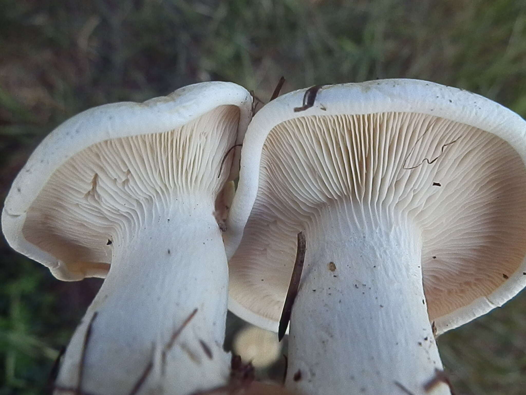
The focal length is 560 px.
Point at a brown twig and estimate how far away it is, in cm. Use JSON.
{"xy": [292, 286], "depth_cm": 11.3}
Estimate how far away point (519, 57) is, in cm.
16.8
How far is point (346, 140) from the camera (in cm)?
10.3
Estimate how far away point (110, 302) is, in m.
0.103
